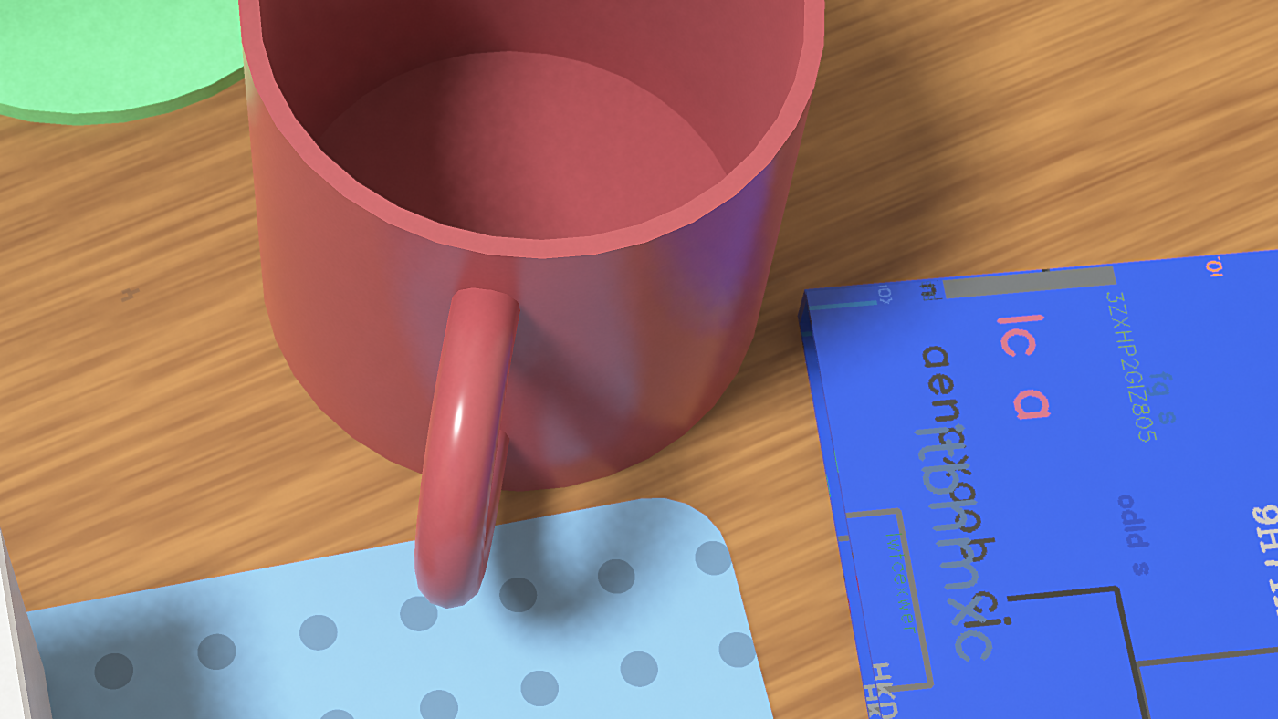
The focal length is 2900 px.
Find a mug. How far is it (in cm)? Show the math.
Pixel: (525, 166)
Endpoints: (265, 304), (760, 304)
Span in the image = 760 - 265 = 495 px
Real span ≈ 8.1 cm
Distance from the camera = focal length × real span / span in the image = 2900 × 8.1 / 495 = 47.5 cm
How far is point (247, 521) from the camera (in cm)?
47.2
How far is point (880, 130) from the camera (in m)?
0.51
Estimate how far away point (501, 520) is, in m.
0.47
